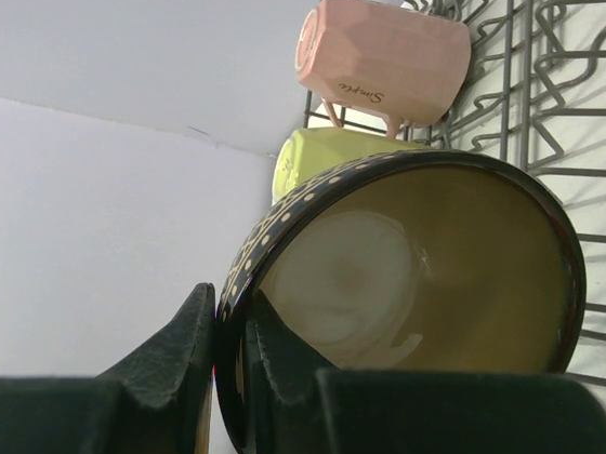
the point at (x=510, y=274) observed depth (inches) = 6
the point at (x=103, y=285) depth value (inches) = 31
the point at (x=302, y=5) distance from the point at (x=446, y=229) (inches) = 18
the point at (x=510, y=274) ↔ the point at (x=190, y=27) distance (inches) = 22
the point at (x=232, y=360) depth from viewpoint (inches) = 4
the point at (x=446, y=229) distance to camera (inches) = 6
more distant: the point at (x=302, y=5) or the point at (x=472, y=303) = point at (x=302, y=5)
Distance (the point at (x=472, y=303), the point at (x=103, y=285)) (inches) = 29
